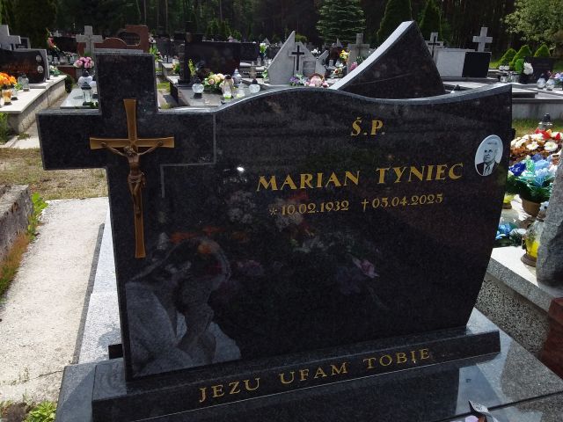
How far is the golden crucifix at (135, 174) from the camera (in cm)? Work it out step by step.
Edges: (124, 99), (144, 257)
Physical size ≈ 34.8 cm
Size in pixels = sqrt((144 - 124)^2 + (257 - 99)^2) = 159 px
Focal length ≈ 460 px
Depth = focal length * physical size / size in pixels = 460 * 34.8 / 159 = 100.7 cm
